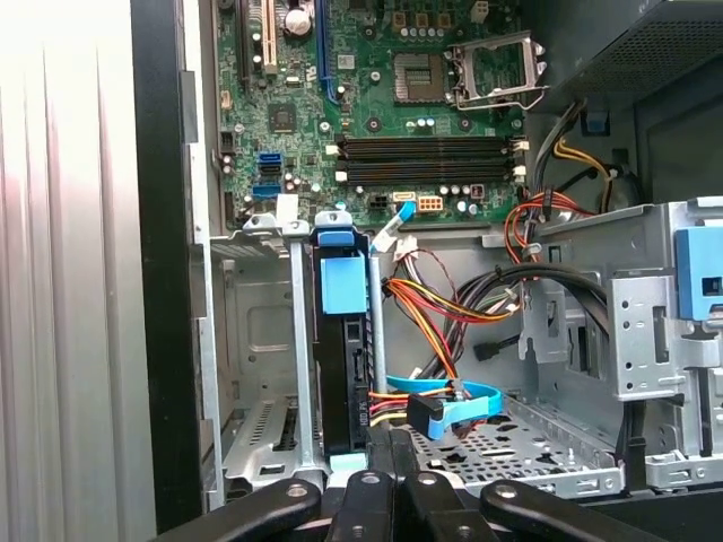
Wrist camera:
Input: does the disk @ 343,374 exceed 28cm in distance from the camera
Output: No
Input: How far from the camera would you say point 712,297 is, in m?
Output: 0.215m
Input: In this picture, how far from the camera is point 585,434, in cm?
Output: 29.1cm
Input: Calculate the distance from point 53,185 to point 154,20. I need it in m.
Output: 0.226m
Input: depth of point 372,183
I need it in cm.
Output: 35.0cm
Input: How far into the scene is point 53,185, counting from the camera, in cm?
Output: 34.8cm
